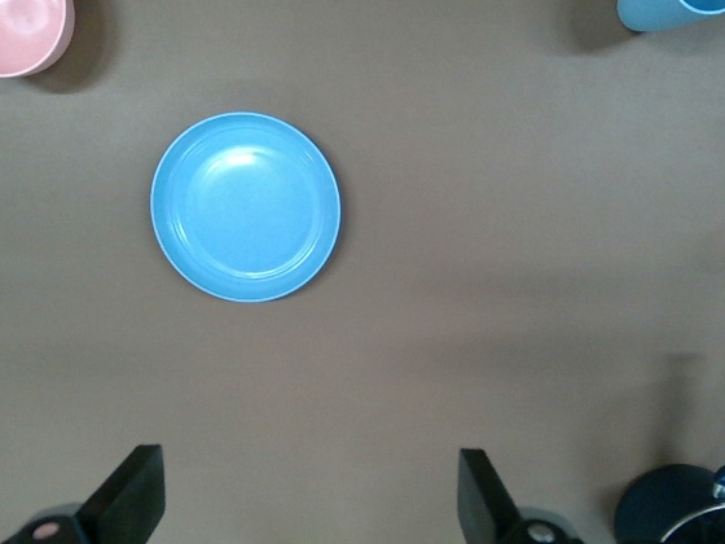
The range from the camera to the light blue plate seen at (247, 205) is 53.9 cm.
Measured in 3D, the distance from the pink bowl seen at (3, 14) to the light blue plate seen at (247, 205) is 30.2 cm.
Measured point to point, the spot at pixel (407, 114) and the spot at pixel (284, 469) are 44.3 cm apart.
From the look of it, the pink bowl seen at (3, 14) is 48.8 cm from the camera.
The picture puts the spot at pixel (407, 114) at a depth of 53.3 cm.
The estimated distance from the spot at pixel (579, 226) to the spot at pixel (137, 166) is 48.9 cm.
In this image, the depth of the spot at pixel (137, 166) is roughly 53.2 cm.
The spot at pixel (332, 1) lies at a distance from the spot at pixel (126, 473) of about 50.2 cm.
